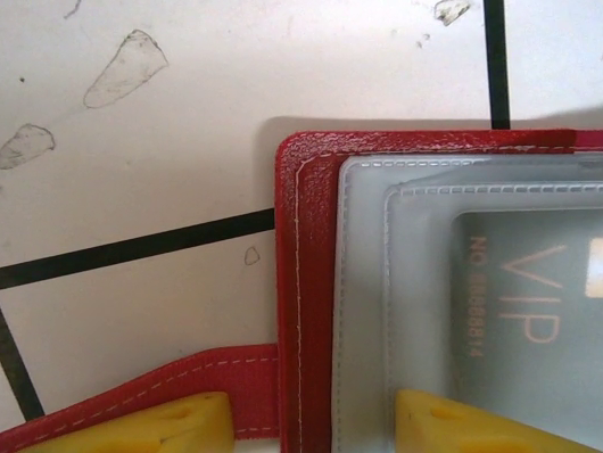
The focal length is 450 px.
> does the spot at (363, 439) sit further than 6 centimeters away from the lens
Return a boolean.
True
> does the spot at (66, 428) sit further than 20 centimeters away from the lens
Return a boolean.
False
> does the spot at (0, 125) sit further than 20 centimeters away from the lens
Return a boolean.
False
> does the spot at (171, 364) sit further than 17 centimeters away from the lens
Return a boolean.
False
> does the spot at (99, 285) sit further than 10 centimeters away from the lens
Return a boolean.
False
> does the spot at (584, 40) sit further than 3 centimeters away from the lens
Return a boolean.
True
